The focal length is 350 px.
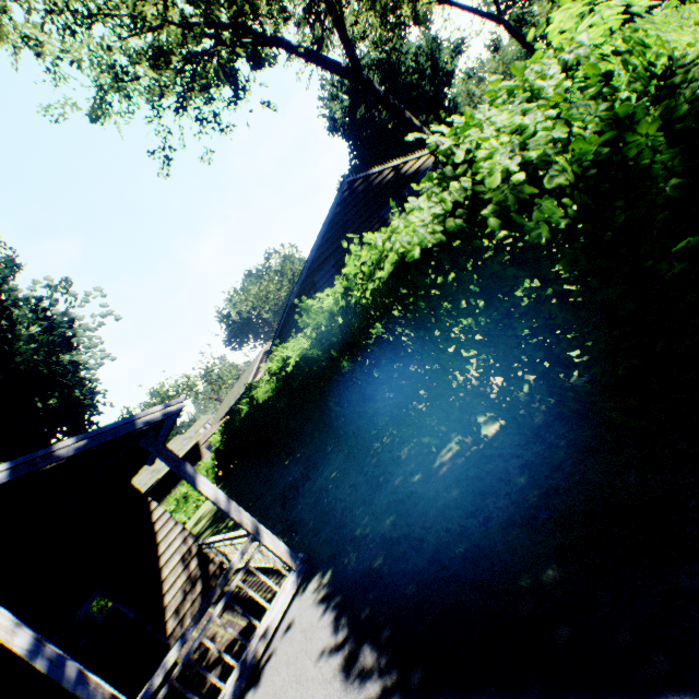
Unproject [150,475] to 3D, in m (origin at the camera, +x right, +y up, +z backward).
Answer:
(-21.14, -13.38, -37.06)

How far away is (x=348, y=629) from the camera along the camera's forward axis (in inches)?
166

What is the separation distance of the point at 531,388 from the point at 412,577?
261cm

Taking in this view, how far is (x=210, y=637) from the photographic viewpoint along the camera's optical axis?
23.1 ft

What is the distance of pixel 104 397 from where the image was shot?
78.6ft

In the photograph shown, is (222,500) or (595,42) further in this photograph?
(222,500)

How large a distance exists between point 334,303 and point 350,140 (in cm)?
7209

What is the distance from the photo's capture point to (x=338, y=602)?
4.77 metres

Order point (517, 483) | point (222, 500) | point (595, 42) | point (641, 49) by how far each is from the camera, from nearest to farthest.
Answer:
point (641, 49)
point (595, 42)
point (517, 483)
point (222, 500)

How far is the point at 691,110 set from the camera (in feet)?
6.36

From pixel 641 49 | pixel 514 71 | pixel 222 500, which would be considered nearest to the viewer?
pixel 514 71

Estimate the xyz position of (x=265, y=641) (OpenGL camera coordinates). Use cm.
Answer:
(-126, -439, -525)

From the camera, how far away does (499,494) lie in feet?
12.8

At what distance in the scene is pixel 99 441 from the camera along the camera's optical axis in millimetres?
4957

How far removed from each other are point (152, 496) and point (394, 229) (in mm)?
41811

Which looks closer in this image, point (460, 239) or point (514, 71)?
point (514, 71)

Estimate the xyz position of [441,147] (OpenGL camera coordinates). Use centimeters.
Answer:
(63, 138, -240)

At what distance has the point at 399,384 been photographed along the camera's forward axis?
487 cm

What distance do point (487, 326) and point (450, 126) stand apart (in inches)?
2964

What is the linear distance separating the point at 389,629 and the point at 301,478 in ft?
24.2

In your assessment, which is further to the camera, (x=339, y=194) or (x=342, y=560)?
(x=339, y=194)

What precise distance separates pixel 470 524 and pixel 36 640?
534cm

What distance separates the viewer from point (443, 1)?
26156 mm
